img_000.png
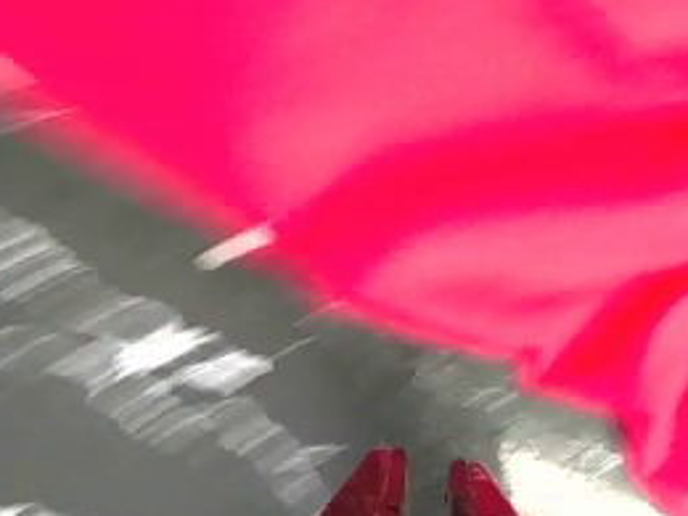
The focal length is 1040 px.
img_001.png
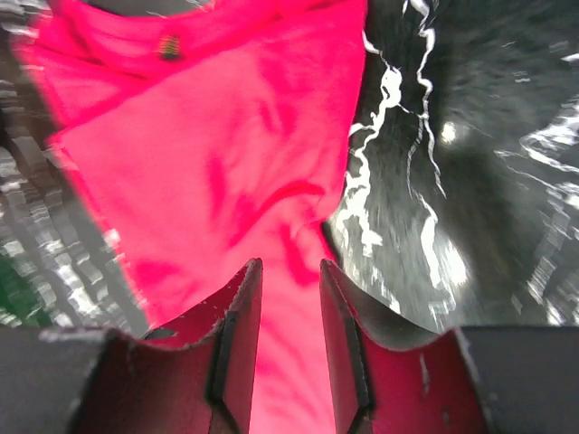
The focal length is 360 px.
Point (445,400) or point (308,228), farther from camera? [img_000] point (445,400)
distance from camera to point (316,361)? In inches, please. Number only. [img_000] 9.5
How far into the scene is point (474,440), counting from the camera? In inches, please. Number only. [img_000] 10.3
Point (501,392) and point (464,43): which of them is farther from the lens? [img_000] point (501,392)
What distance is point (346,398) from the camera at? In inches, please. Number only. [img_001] 3.2
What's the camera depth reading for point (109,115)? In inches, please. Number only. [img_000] 7.8
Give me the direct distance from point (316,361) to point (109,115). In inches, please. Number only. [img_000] 3.0
